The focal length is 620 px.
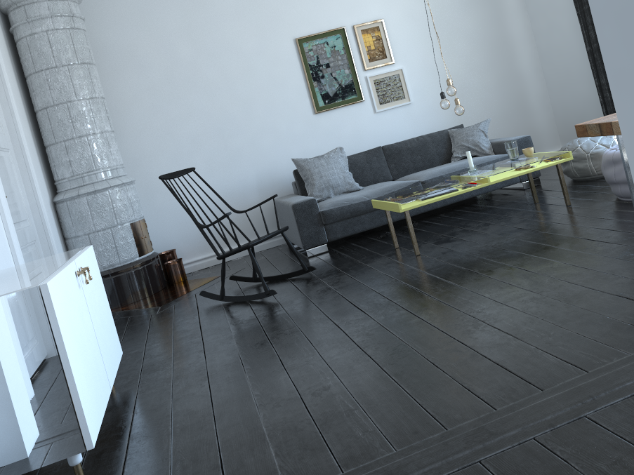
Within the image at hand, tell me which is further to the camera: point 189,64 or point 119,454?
point 189,64

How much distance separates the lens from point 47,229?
4.93 meters

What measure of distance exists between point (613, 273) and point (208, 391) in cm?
195

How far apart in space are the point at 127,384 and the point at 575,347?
2208 mm

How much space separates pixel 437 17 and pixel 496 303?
454 cm

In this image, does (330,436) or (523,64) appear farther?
(523,64)

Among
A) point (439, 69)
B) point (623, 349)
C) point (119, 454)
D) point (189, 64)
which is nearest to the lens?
point (623, 349)

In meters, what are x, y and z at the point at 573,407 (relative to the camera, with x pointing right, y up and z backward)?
(0.77, -0.50, -1.92)

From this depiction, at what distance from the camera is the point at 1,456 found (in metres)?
2.26

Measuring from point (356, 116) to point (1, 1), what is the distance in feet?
11.4

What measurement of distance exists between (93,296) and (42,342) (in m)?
0.82

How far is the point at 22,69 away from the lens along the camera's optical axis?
5638mm

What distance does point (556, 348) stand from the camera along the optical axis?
234 centimetres

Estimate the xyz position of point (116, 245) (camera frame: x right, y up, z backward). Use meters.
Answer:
(-1.73, -0.07, -5.44)

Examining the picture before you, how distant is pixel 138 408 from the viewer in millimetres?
2947

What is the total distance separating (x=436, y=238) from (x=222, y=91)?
277 centimetres

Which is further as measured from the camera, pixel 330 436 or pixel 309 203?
pixel 309 203

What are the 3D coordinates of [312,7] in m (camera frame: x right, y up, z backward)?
(-0.05, 2.41, -6.26)

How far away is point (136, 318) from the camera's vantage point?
486 centimetres

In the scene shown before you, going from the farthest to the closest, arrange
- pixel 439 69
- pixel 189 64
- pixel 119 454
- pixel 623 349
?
pixel 439 69 > pixel 189 64 > pixel 119 454 > pixel 623 349

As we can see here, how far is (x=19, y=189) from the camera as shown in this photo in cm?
472

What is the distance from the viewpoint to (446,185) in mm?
9981

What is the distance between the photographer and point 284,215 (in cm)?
578
